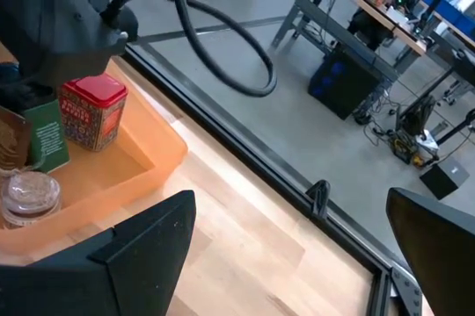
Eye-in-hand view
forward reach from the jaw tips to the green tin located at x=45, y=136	14.5cm
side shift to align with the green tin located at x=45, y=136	21.1cm left
